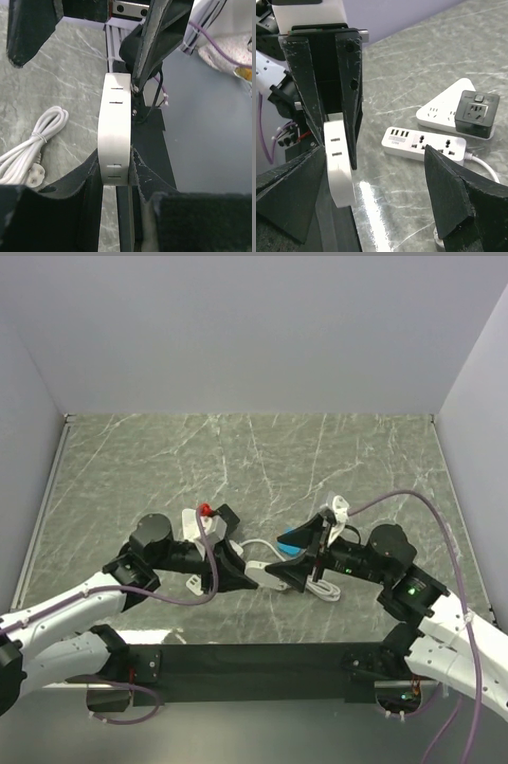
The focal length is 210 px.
(1) Could you tell me how far apart the black adapter at pixel column 461, row 107 and the block at pixel column 338, row 170 really are?
Solution: 26.6 cm
(2) Quick one: depth of pixel column 376, row 36?
Solution: 75.4 cm
(3) How far do you reckon pixel column 376, row 36 is from pixel column 414, row 176?
Solution: 56.1 cm
(4) What's the z-distance of the block at pixel column 338, row 170 from the camera?
Solution: 14.6 cm
(5) How far is it from pixel column 484, row 109 over to pixel column 381, row 205?
Solution: 24.3 cm
(6) Which object, the black adapter at pixel column 461, row 107 or pixel column 489, row 62, has more distance to the camera?
Solution: Pixel column 489, row 62
(7) Pixel column 414, row 176 vs pixel column 484, row 109: how much deeper into the scene is the first?
Solution: 6.2 cm
(8) Give me the range from the camera to pixel column 381, row 205.
Solution: 37.7 cm
